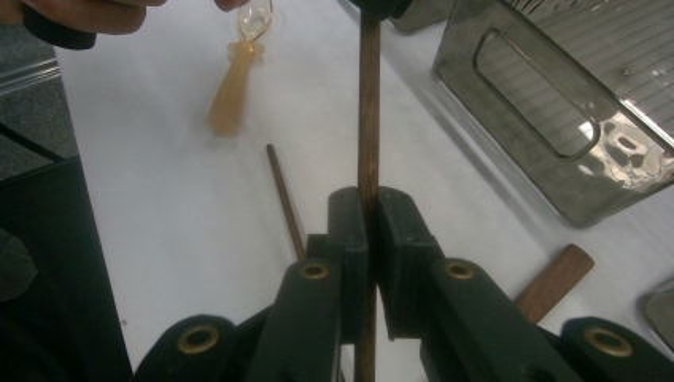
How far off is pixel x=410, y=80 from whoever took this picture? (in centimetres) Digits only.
25.3
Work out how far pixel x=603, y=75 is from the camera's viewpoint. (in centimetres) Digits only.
25.7
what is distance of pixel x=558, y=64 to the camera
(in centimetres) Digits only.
16.5
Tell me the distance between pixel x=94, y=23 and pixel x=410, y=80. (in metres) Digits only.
0.191
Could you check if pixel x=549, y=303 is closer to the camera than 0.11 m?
No
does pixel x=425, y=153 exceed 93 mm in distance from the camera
Yes
